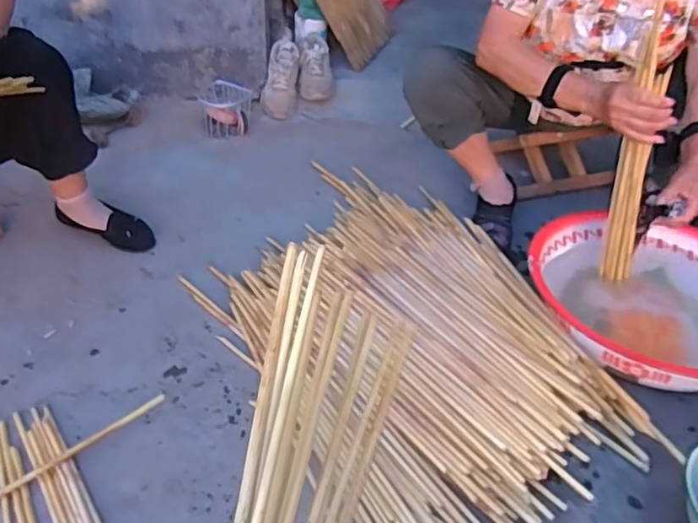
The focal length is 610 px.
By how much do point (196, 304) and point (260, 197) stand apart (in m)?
0.34

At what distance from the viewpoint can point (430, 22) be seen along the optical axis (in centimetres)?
197.2

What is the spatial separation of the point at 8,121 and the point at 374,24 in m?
1.14

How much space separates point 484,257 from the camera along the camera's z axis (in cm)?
117.7

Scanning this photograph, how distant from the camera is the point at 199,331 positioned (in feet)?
3.57

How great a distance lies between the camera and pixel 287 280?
1.644 ft

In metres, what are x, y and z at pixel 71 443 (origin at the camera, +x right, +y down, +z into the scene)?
(-0.411, 0.268, 0.884)

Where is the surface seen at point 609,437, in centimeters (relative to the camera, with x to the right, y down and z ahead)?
(36.1, 24.5, 96.0)

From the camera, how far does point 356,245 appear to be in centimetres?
115.9

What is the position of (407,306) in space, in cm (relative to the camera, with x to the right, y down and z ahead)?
(9.1, 7.2, 104.4)

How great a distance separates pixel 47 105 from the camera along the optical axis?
3.180 ft

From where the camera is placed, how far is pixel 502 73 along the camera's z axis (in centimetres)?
102.9

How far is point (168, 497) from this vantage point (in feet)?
2.86

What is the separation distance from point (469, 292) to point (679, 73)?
0.54 meters

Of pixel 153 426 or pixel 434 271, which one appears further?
pixel 434 271

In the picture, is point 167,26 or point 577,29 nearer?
point 577,29

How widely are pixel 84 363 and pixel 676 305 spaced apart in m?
1.00

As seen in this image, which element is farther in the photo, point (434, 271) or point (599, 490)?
point (434, 271)

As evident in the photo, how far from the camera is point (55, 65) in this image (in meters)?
0.94

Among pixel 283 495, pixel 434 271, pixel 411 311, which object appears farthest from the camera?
pixel 434 271

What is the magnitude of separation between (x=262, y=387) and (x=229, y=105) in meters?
1.23

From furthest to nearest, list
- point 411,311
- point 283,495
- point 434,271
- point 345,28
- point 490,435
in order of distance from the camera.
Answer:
point 345,28
point 434,271
point 411,311
point 490,435
point 283,495

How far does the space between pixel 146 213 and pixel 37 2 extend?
71.2cm
